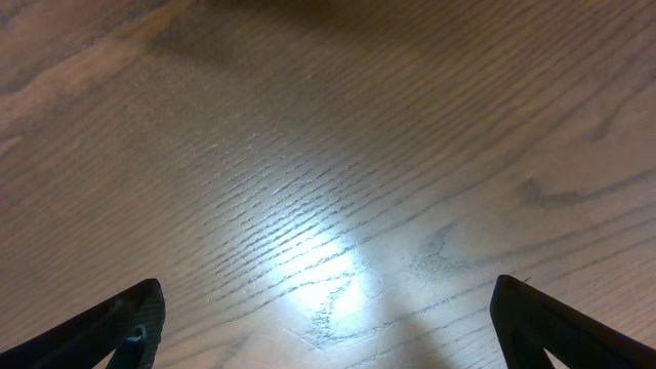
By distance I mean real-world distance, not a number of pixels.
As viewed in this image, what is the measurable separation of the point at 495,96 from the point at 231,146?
15.5 cm

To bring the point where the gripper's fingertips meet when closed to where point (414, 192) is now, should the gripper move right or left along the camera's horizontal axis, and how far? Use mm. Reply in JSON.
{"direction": "right", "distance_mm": 55}

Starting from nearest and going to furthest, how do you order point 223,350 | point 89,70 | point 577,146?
point 89,70, point 577,146, point 223,350

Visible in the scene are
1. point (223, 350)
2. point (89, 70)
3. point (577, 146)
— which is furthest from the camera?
point (223, 350)

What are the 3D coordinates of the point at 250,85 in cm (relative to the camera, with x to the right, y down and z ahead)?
(-4.1, -5.3, 18.2)

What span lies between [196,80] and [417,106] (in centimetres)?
12.4

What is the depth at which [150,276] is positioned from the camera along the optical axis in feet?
0.702

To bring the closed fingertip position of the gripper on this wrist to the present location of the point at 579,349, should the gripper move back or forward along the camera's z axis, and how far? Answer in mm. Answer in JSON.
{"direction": "back", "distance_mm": 32}

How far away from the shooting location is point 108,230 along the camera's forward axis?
20.3 cm

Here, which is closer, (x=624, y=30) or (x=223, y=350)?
(x=624, y=30)

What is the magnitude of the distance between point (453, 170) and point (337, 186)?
0.234 ft

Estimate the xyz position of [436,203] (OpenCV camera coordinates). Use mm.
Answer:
(70, 13, 208)

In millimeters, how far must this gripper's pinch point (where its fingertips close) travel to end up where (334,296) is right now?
137

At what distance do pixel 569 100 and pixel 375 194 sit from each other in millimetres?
125

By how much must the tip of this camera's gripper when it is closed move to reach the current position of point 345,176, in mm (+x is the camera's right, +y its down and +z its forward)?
(13, -39, 105)

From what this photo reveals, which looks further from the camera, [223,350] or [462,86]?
[223,350]

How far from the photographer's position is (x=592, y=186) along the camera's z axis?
21.0 cm

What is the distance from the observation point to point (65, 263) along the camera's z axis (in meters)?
0.209

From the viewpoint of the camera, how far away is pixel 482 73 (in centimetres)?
18.6

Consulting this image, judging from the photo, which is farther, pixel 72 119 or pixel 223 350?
pixel 223 350

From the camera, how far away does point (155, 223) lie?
20.3cm

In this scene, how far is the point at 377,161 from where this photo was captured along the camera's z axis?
198 millimetres

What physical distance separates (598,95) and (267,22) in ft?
0.636

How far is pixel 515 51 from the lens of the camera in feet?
0.601

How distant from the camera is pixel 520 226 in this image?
0.709 ft

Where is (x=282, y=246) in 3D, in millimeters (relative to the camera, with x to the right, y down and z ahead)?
(-27, 40, 212)

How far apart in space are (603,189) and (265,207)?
215mm
